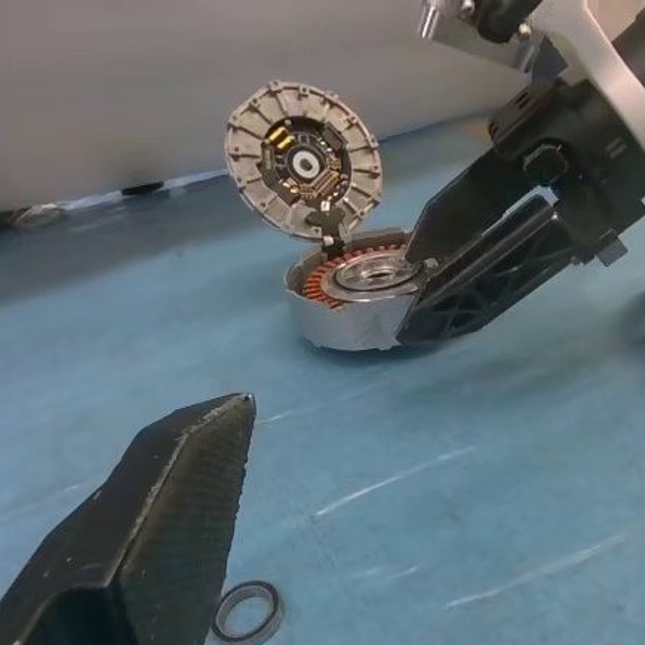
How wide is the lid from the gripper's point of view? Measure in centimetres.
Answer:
Looks like 8.8 cm.
